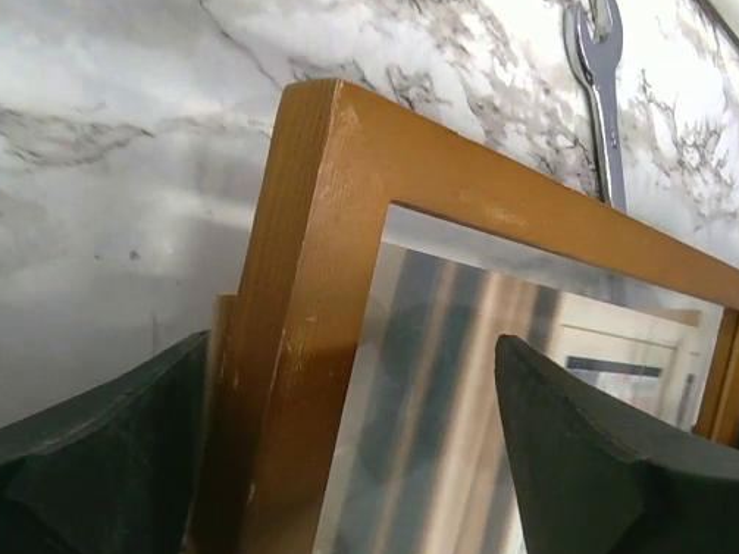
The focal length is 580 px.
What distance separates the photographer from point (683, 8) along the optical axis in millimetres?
376

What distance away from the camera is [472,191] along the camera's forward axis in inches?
5.45

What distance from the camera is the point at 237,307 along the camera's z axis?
11.7 centimetres

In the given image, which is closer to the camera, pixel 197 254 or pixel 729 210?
pixel 197 254

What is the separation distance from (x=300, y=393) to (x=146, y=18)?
106 millimetres

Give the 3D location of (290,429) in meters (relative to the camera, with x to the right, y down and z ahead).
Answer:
(-0.016, 0.030, 0.115)

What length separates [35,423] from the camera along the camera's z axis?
3.53 inches

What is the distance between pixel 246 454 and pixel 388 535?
0.254 feet

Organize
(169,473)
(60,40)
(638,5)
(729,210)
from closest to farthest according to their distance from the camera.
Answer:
(169,473)
(60,40)
(638,5)
(729,210)

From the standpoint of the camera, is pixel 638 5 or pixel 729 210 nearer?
pixel 638 5

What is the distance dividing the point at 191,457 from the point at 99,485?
0.04 m

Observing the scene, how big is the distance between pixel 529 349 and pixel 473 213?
35 millimetres

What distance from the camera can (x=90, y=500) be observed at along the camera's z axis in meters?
0.09

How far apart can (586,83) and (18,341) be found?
274 mm

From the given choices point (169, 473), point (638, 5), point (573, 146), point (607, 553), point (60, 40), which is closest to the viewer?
point (607, 553)

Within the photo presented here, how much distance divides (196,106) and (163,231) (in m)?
0.04

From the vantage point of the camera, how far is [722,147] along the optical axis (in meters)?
0.45

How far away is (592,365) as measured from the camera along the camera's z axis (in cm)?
23.8

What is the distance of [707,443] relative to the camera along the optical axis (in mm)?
79

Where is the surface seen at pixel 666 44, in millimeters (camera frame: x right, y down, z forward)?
(190, -149, 361)

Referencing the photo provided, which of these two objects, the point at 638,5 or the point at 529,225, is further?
the point at 638,5

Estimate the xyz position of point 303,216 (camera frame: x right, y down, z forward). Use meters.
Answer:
(-0.012, -0.011, 0.109)

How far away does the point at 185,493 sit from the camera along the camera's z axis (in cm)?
12.6
